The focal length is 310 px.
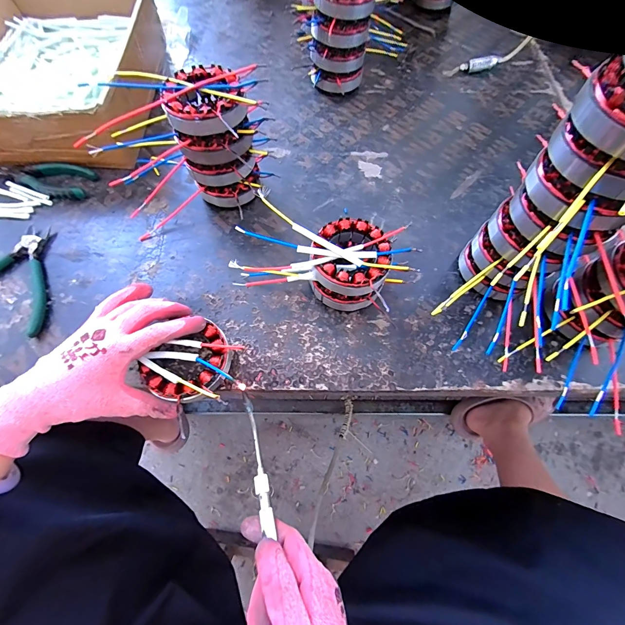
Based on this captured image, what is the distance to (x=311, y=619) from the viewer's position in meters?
0.21

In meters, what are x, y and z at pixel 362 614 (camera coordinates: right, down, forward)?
(0.055, 0.327, 0.336)

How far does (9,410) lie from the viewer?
9.37 inches

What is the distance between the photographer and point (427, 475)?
0.79 m

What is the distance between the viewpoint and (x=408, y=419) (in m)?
0.84

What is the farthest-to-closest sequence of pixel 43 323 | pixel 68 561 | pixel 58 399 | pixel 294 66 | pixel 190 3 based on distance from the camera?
pixel 190 3 > pixel 294 66 > pixel 43 323 > pixel 68 561 > pixel 58 399

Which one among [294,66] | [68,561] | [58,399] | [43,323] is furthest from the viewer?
[294,66]

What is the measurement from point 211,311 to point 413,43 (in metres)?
0.65

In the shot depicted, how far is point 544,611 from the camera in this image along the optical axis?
0.32 meters

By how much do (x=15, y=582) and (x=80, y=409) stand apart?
149mm

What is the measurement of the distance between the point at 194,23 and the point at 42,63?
277 millimetres

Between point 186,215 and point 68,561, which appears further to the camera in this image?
point 186,215

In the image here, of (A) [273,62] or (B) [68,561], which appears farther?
(A) [273,62]

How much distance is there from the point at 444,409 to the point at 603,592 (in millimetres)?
385

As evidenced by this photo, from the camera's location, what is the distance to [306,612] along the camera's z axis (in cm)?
20.7

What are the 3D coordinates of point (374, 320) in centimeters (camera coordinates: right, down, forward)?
(7.3, 0.9, 36.6)

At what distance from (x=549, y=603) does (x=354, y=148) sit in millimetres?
608

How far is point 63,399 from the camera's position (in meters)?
0.25

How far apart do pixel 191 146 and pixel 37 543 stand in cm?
40.5

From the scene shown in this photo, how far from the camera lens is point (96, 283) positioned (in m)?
0.37

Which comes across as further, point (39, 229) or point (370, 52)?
point (370, 52)

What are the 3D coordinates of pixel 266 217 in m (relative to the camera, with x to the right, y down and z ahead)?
(-0.063, -0.129, 0.422)

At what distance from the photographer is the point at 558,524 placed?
403 mm
